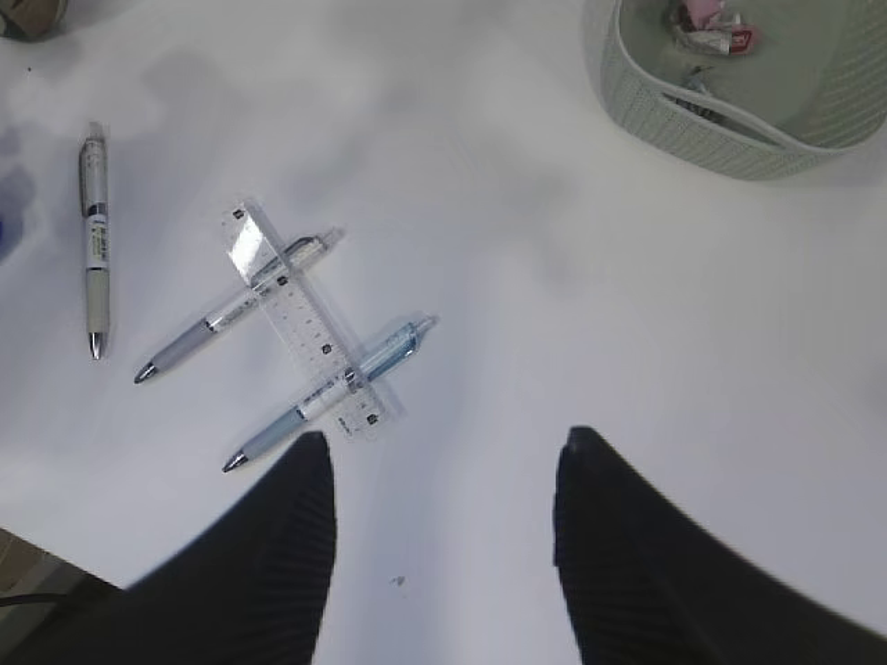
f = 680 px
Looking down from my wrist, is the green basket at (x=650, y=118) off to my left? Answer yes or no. No.
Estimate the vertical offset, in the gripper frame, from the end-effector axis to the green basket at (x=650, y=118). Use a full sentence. In the wrist camera image, the vertical offset of the green basket at (x=650, y=118) from the gripper's pointing line is 1.0 centimetres up.
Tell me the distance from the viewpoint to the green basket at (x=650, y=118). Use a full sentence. In camera coordinates, the green basket at (x=650, y=118) has a depth of 38.6 centimetres.
